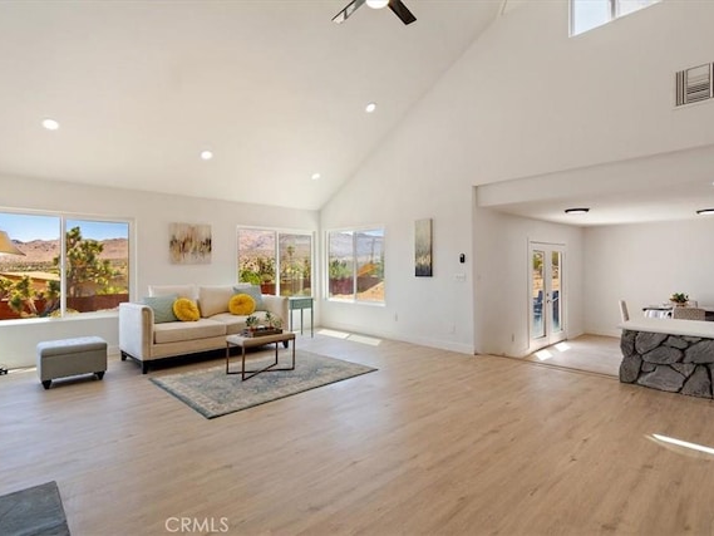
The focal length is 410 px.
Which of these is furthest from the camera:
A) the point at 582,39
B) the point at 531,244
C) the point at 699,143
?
the point at 531,244

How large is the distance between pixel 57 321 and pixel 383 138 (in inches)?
225

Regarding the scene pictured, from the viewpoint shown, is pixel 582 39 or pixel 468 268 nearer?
pixel 582 39

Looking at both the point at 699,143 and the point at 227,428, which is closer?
the point at 227,428

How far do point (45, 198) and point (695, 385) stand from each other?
8003 mm

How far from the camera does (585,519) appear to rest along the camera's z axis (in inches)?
84.3

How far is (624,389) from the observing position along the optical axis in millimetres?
4291

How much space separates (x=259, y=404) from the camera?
3815 millimetres

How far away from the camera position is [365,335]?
749 centimetres

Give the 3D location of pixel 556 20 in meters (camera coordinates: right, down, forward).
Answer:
(2.43, -3.02, 5.02)

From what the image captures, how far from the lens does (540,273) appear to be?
7.53 m

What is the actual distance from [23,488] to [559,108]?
6.11m

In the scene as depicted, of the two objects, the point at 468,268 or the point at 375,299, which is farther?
the point at 375,299

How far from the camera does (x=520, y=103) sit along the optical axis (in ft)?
17.6

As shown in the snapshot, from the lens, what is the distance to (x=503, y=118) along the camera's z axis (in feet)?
18.2

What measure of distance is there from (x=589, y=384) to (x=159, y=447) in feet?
13.9

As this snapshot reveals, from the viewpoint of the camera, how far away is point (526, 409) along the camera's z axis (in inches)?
147

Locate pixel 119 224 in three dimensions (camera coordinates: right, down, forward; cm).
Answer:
(-364, -67, 615)

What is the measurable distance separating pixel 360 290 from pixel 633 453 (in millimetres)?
5437

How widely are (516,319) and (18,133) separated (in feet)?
24.0

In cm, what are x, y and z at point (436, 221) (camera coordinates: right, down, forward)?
(123, -73, 641)

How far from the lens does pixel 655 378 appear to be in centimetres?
434

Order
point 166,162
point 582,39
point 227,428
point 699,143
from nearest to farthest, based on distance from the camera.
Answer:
1. point 227,428
2. point 699,143
3. point 582,39
4. point 166,162
